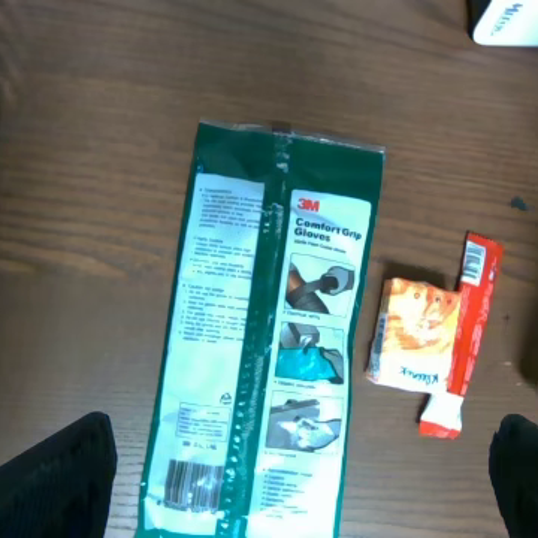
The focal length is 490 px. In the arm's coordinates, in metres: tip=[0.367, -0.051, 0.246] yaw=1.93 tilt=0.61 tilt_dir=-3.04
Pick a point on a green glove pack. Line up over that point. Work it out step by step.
Green glove pack: at (268, 329)
Where the gripper would land: (236, 365)
Offset right in the picture ≈ 0.021 m
Offset up in the picture ≈ 0.025 m
Picture right, in the arm's axes = (cos(yaw), sin(yaw)) = (cos(1.93), sin(1.93)) = (-0.352, 0.936)
Picture up, in the arm's axes = (-sin(yaw), cos(yaw)) = (-0.936, -0.352)
Move = offset right * picture right + offset up * picture up = 0.021 * (-0.352, 0.936) + 0.025 * (-0.936, -0.352) = (-0.031, 0.011) m
Target = tip + move = (0.367, -0.051) + (-0.031, 0.011) = (0.336, -0.040) m
Length of the move = sqrt((-0.031)^2 + 0.011^2) = 0.033 m
Lined up to begin with (within 0.02 m)? 0.033 >= 0.02, so no
